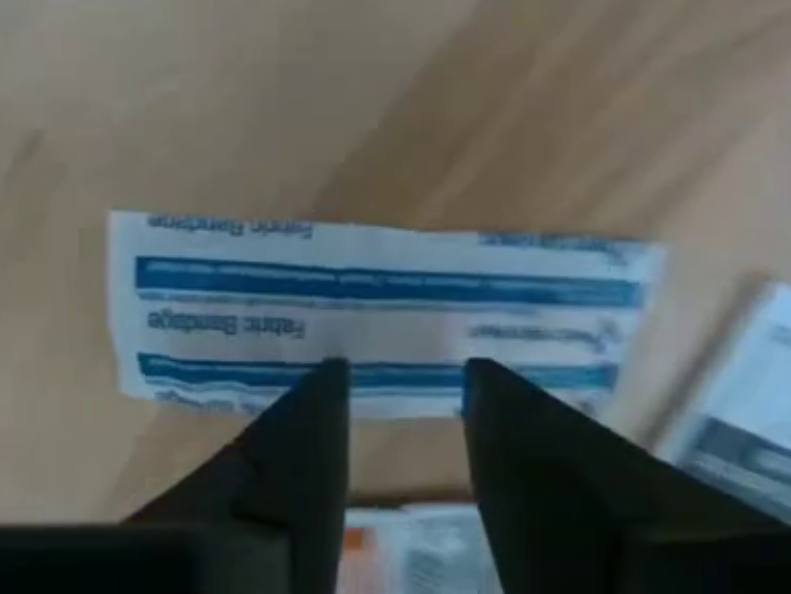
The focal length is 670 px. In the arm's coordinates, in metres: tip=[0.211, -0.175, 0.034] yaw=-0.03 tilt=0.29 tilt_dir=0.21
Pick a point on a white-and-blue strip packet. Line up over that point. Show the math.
White-and-blue strip packet: at (376, 308)
Spot straight below the gripper: (387, 366)
Offset right in the picture ≈ -0.002 m
Offset up in the picture ≈ 0.011 m
Picture right, in the arm's axes = (cos(yaw), sin(yaw)) = (cos(-0.03), sin(-0.03)) = (1.000, -0.030)
Picture up, in the arm's axes = (-sin(yaw), cos(yaw)) = (0.030, 1.000)
Move = offset right * picture right + offset up * picture up = -0.002 * (1.000, -0.030) + 0.011 * (0.030, 1.000) = (-0.002, 0.011) m
Goal = tip + move = (0.211, -0.175) + (-0.002, 0.011) = (0.209, -0.164) m
Distance to move = sqrt((-0.002)^2 + 0.011^2) = 0.011 m
Lined up to begin with (within 0.02 m)? 0.011 < 0.02, so yes
